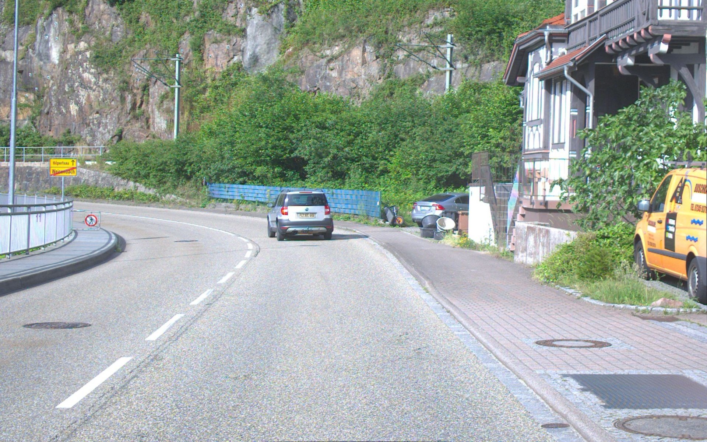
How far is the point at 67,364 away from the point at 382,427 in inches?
174

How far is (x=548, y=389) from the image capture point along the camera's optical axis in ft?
33.7

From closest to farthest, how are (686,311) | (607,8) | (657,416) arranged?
(657,416)
(686,311)
(607,8)

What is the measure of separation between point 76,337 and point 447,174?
45675 millimetres

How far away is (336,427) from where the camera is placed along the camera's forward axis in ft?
28.4

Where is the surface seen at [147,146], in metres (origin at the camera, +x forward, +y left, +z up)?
(76.91, 12.45, 4.23)

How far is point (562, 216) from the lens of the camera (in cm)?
2750

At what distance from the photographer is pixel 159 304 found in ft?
61.1

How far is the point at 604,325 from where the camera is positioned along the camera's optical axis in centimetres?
1526

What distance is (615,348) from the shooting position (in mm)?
13144

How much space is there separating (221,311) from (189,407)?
25.6ft

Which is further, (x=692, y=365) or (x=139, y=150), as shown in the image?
(x=139, y=150)

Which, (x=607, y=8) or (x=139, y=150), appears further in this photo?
(x=139, y=150)

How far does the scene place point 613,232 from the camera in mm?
21438

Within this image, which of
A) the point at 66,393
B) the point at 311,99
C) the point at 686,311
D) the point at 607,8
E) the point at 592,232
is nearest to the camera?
the point at 66,393

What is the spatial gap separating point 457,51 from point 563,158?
46489 mm

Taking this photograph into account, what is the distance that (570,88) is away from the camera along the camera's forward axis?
101 ft

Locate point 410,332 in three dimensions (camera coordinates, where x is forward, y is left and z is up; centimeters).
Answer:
(1486, -70, -136)

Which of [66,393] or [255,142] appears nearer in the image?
[66,393]

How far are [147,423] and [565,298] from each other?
10.8 meters

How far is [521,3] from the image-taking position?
7565 cm

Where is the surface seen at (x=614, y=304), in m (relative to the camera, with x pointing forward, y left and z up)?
(17.33, -3.62, -1.20)

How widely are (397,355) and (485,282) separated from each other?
29.9ft
